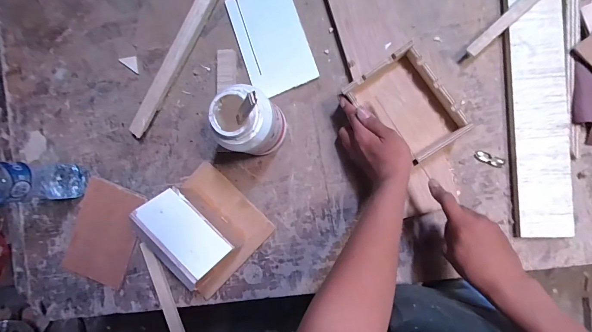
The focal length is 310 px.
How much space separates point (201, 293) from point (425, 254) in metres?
0.416

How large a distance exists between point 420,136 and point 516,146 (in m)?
0.152

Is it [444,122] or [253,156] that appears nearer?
[444,122]

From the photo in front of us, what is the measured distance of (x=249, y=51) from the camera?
0.580 meters

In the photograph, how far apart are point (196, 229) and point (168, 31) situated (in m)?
0.396

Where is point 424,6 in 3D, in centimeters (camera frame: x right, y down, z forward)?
(22.0, -27.4, 53.7)

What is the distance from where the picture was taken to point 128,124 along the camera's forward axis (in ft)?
2.061

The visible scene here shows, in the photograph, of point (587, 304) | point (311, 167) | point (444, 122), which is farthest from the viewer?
point (587, 304)

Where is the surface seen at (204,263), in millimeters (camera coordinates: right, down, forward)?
(-137, 148, 472)

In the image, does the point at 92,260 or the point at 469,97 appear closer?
the point at 469,97

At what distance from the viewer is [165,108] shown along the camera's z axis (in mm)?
607

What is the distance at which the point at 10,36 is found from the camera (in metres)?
0.668

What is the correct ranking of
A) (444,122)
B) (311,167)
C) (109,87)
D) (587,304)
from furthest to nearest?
1. (587,304)
2. (109,87)
3. (311,167)
4. (444,122)

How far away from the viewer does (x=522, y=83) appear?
19.65 inches

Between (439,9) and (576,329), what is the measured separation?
488 mm

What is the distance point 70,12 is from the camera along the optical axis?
0.645 m

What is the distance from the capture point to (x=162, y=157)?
1.989 ft

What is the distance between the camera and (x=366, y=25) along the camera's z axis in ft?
1.756

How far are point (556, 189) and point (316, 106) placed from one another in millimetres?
403

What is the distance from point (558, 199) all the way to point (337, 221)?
1.131 feet

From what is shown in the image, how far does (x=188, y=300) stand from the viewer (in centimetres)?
60.4

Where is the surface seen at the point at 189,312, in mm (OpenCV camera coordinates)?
(-491, 673, 1441)

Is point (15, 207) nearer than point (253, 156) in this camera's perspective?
No
